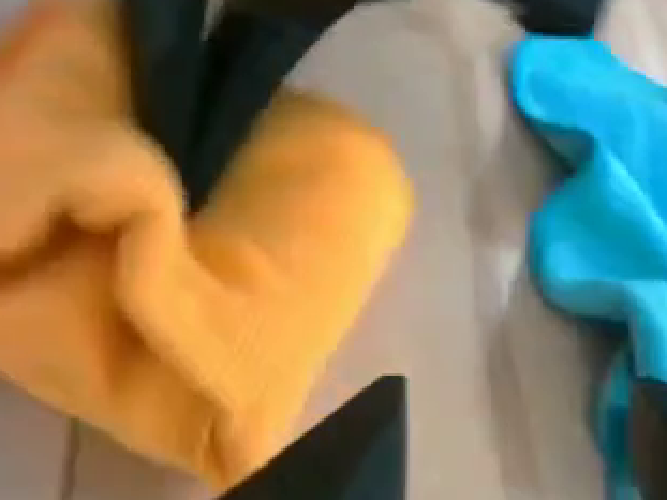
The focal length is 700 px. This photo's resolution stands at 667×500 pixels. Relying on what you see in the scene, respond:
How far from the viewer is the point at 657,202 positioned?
0.30m

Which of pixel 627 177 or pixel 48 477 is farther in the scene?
pixel 627 177

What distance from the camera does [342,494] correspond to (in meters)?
0.07

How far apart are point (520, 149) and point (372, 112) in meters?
0.07

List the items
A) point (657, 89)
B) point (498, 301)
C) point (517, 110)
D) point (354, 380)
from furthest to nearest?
point (657, 89), point (517, 110), point (498, 301), point (354, 380)

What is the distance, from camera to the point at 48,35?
16.3 cm

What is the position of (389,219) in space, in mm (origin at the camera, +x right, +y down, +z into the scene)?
(15, -8, 180)

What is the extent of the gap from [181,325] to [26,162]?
1.66 inches

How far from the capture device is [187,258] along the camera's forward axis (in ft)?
0.50

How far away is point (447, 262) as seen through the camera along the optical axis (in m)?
0.23

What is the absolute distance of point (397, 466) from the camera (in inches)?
3.48

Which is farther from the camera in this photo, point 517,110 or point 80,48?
point 517,110

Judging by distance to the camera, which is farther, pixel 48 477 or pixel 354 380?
pixel 354 380

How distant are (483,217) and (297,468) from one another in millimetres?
192

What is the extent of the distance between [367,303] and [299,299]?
0.06m

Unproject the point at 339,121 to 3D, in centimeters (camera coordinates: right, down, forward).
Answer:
(0.2, -3.2, 18.1)

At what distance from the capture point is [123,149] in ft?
0.47

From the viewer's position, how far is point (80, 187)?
0.467 feet

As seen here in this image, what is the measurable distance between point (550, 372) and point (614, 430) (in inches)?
1.25

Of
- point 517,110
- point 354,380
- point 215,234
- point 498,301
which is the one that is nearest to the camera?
point 215,234

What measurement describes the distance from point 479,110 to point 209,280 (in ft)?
0.53

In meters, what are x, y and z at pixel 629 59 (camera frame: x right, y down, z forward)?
(0.158, -0.103, 0.356)

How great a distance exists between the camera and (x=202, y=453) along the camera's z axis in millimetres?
151
